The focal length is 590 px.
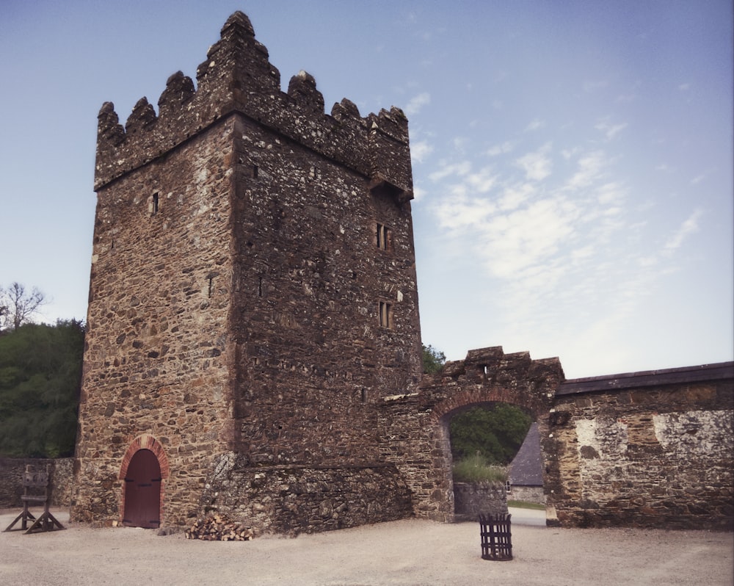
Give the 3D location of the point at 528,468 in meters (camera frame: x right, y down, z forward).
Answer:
(8.64, 9.38, 31.44)

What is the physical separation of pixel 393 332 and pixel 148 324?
6070 millimetres

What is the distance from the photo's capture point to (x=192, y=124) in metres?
13.6

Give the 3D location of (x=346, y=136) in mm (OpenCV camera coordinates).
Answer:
(-555, -4138, 15562)

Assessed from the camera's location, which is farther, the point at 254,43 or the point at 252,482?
the point at 254,43

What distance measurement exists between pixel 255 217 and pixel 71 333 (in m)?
15.5

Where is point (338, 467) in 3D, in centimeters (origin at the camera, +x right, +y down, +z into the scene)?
(-58, 356, 1198)

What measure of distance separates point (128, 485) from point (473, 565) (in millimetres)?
8514

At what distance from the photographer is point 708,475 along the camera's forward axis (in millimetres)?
9594

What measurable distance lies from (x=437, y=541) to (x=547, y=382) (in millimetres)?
3806

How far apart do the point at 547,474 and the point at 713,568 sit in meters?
4.22

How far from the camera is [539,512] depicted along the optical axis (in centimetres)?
2281

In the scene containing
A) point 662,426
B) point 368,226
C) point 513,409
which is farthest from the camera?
point 513,409

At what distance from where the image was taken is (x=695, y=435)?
9805mm

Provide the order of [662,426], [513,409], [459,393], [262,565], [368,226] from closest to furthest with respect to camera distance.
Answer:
[262,565]
[662,426]
[459,393]
[368,226]
[513,409]

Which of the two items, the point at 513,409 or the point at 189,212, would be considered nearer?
the point at 189,212

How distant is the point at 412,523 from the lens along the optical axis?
12359mm

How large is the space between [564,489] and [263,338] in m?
6.50

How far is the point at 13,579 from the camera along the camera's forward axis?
23.9ft

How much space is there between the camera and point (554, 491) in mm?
10953

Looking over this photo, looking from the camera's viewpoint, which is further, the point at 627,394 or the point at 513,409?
the point at 513,409

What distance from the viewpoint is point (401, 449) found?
13883mm

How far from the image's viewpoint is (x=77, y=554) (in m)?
9.15
